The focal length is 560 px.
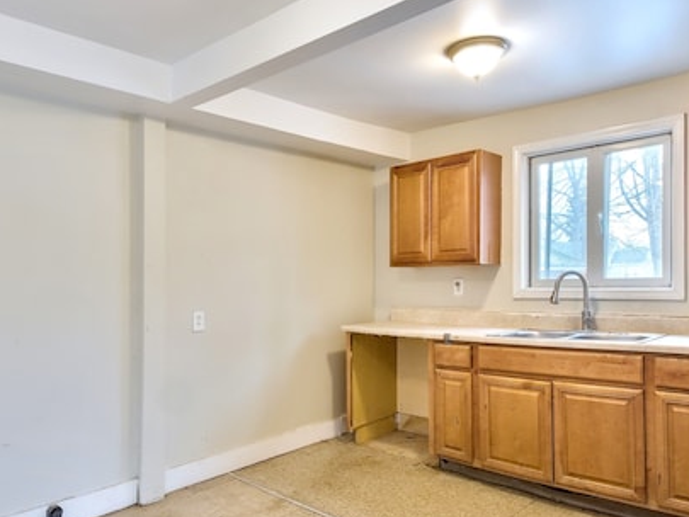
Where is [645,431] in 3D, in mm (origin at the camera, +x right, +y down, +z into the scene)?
(1393, 802, 2613)

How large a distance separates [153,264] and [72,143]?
2.39 ft

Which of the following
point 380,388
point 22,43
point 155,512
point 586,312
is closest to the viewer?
point 22,43

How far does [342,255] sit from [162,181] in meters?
1.63

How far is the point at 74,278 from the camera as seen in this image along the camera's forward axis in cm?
275

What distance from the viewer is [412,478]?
3.25m

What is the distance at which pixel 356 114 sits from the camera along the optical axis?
3719 millimetres

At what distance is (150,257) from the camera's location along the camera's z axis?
2961 mm

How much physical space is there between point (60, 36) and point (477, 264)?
8.73 ft

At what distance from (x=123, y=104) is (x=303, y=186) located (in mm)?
1454

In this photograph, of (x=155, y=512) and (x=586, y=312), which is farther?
(x=586, y=312)

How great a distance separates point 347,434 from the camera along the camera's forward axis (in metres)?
4.14

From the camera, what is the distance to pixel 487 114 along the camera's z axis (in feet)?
12.5

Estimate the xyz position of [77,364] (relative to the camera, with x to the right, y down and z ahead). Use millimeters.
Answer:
(-1354, 539, 2756)

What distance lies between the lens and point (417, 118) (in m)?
3.86

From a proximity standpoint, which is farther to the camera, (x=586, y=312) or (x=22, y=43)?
(x=586, y=312)

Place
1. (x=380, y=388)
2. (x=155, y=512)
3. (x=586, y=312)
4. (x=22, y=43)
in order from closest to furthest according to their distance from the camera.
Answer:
(x=22, y=43) → (x=155, y=512) → (x=586, y=312) → (x=380, y=388)

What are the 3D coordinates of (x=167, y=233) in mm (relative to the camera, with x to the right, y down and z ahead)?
(-1010, -139, 3140)

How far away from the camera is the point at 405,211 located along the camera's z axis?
3.94m

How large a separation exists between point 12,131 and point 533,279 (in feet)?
10.2

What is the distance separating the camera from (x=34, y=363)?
8.56ft

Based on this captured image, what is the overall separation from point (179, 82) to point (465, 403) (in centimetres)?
232

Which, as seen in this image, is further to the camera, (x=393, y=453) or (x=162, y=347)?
(x=393, y=453)
